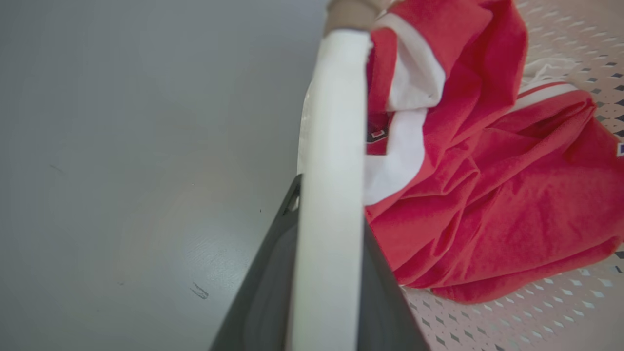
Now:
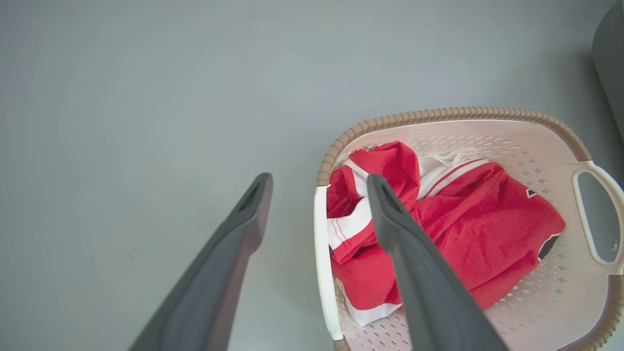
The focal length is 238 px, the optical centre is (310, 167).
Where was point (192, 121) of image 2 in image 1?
out of view
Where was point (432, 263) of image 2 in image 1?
on the gripper
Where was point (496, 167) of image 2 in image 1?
[588, 101]
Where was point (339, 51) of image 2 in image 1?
out of view
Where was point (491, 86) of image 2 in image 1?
out of view
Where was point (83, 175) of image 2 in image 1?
out of view
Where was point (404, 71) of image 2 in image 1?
out of view
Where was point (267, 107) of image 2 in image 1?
out of view
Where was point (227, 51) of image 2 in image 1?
out of view
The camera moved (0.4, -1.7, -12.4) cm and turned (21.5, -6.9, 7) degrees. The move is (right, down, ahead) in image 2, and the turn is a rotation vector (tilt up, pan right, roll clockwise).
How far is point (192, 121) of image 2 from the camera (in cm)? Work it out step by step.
In image 1: out of view, so can't triangulate
Depth by eye ≈ 32.6 cm
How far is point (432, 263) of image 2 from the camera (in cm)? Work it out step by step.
In image 1: it moves with the camera, so can't triangulate
Depth by eye ≈ 6.7 cm
